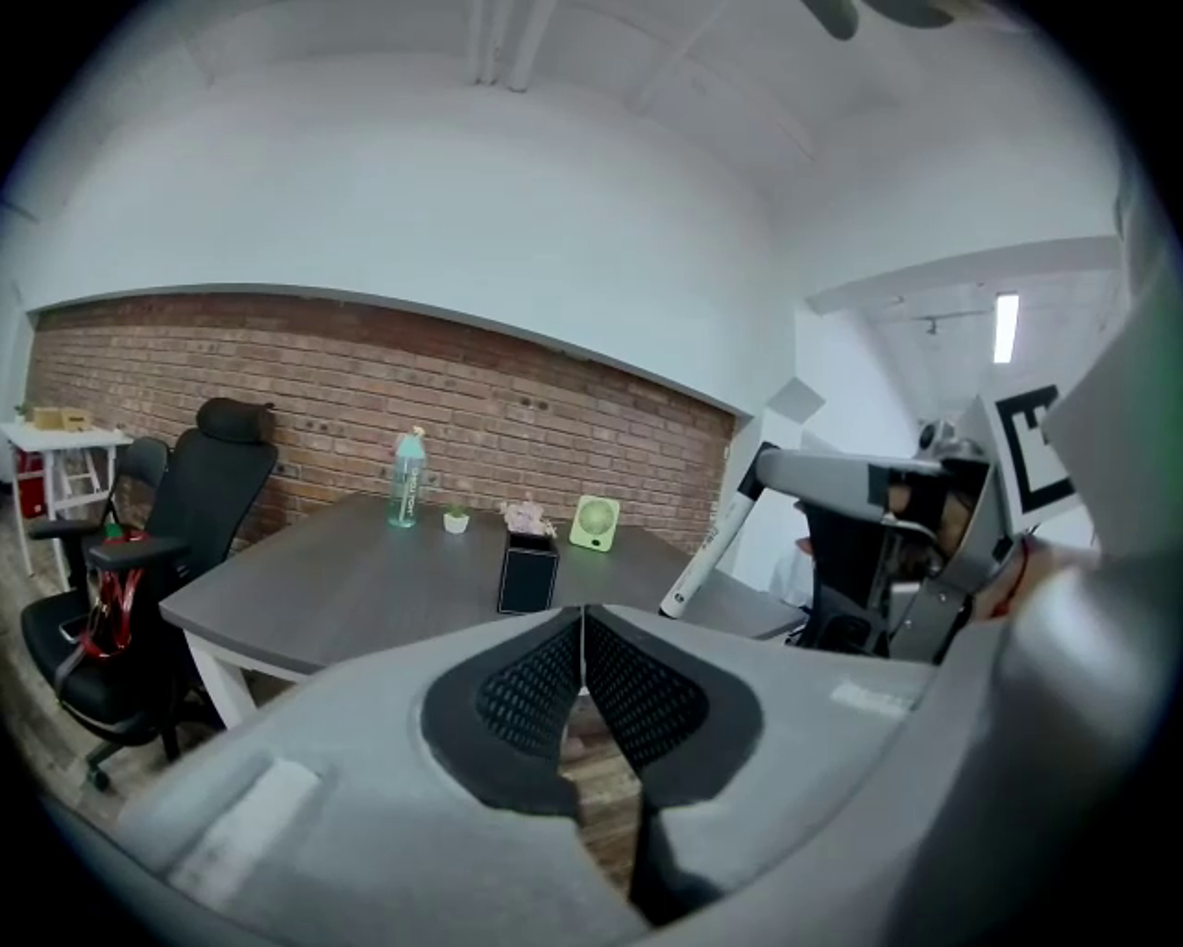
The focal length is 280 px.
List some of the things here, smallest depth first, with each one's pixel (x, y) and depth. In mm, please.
black box: [529, 561], 441 mm
teal water bottle: [411, 457], 678 mm
small potted plant: [455, 518], 745 mm
green square fan: [594, 526], 891 mm

